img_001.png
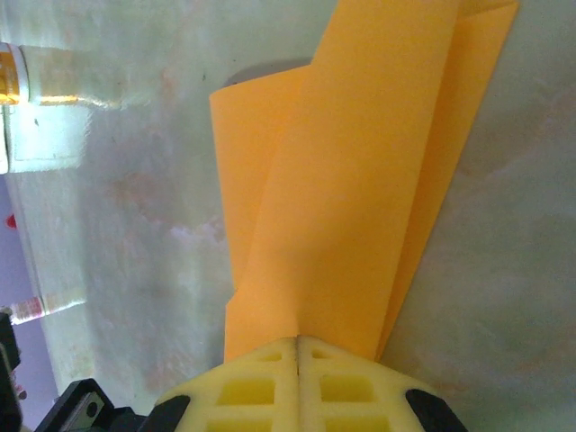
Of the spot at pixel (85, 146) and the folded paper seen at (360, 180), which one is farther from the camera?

the spot at pixel (85, 146)

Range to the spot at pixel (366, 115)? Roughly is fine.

about 7 centimeters

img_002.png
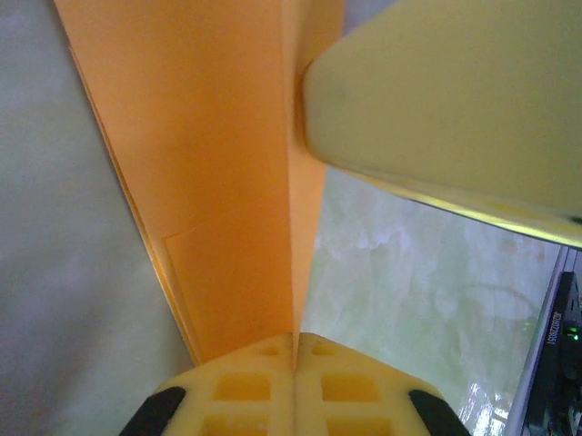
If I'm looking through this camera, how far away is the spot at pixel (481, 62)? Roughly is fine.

about 4 centimeters

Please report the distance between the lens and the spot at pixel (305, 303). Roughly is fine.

about 11 centimeters

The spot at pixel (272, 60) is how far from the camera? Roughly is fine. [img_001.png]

about 9 centimeters

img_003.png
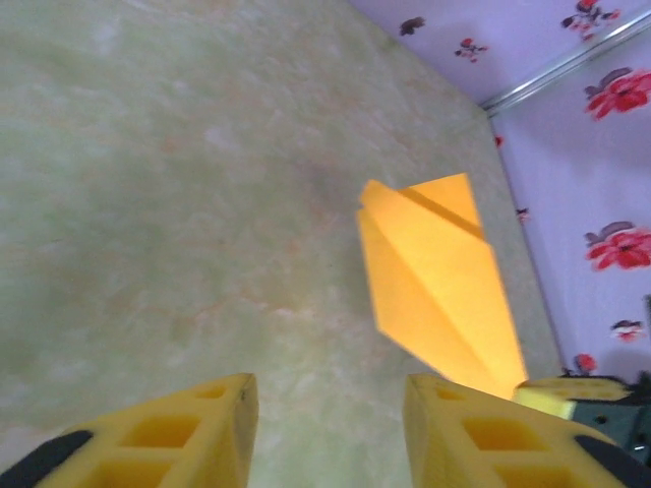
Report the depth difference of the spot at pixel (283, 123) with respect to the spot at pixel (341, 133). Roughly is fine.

about -6 centimeters

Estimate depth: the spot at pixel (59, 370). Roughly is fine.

about 20 centimeters

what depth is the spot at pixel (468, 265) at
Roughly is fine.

about 28 centimeters

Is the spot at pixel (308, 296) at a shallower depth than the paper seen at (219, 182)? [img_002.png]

no

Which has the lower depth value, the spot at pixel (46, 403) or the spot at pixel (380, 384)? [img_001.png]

the spot at pixel (380, 384)

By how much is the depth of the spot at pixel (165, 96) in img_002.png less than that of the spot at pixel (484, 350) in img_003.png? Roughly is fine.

20 centimeters

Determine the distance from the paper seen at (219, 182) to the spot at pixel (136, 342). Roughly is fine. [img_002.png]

about 4 centimeters

